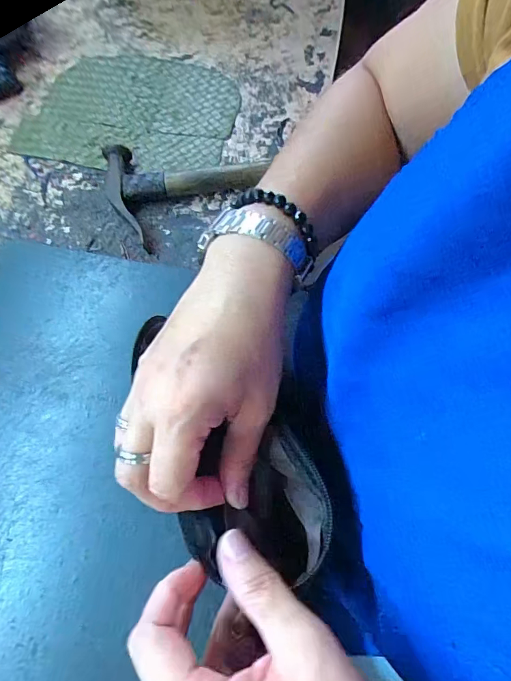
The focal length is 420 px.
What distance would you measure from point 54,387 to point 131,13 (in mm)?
561

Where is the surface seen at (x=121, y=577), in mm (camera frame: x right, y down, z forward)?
(-95, 168, 293)

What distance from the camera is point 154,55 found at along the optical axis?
1.826 ft

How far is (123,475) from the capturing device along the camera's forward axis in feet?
0.663

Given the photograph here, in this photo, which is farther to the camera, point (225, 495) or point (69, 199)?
point (69, 199)

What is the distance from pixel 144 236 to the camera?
435 millimetres

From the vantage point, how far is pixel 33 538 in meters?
0.307

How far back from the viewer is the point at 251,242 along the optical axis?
8.64 inches

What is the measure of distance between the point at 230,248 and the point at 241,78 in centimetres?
41.9

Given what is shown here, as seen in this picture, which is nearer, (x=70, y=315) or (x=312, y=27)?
(x=70, y=315)

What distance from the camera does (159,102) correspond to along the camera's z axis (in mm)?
523

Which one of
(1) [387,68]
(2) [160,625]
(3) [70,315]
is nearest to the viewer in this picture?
(2) [160,625]

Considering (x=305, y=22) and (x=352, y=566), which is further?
(x=305, y=22)

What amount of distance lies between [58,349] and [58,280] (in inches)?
2.71

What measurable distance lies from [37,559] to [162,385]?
0.686 ft

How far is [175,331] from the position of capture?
210 mm

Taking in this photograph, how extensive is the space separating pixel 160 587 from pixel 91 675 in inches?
6.25

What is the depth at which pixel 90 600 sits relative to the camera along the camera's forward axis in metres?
0.290

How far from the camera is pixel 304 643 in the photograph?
0.163m

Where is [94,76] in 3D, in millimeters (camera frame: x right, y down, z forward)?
(-203, -332, 540)

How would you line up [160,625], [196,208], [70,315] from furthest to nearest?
[196,208] → [70,315] → [160,625]

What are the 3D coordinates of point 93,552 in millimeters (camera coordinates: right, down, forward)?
(-118, 154, 301)

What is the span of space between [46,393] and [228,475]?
209 millimetres
